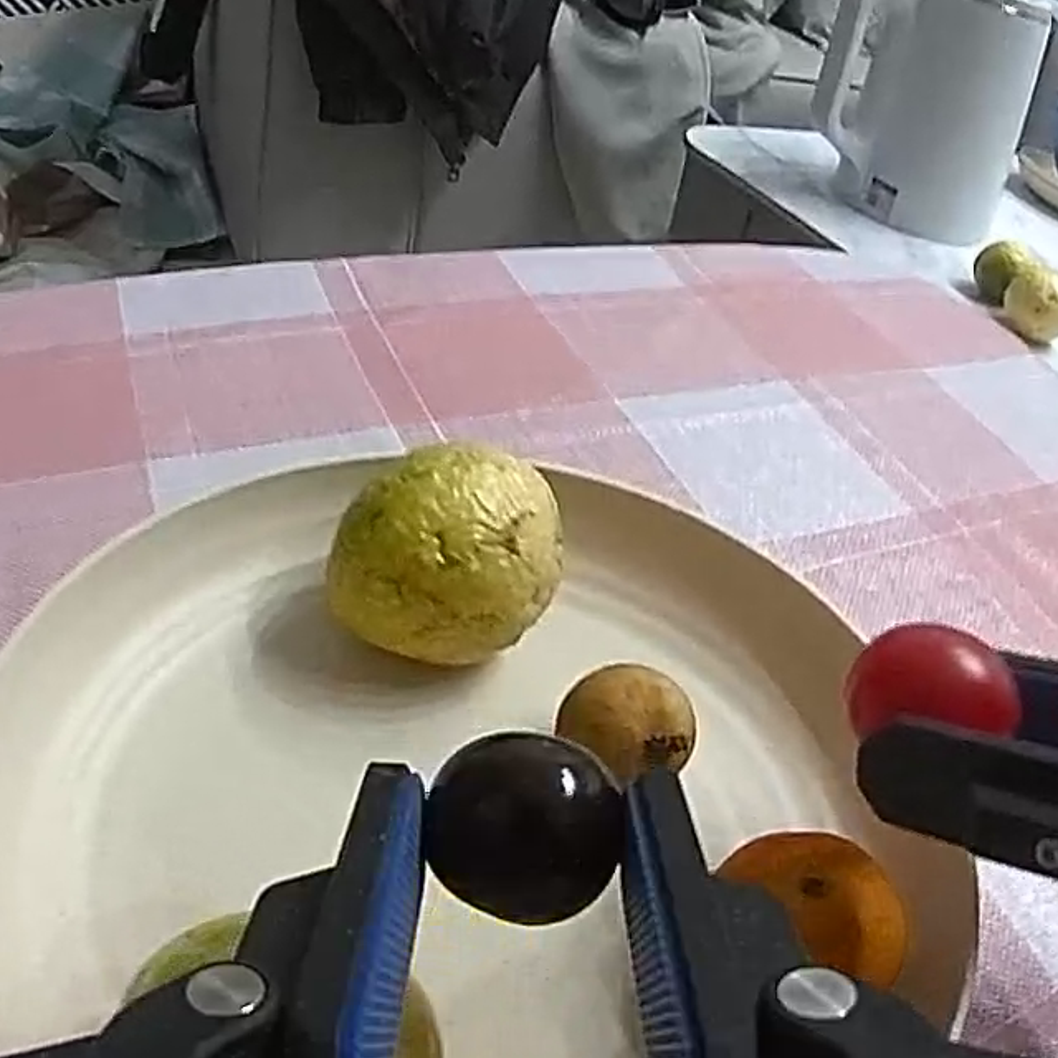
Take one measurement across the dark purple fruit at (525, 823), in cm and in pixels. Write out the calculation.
Physical size ≈ 2.3 cm
Opposite edges: (481, 911), (567, 740)
Size in the image = sqrt((567 - 481)^2 + (911 - 740)^2) = 191 px
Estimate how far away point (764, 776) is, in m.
0.207
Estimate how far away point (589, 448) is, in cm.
29.5
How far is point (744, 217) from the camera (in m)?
0.777
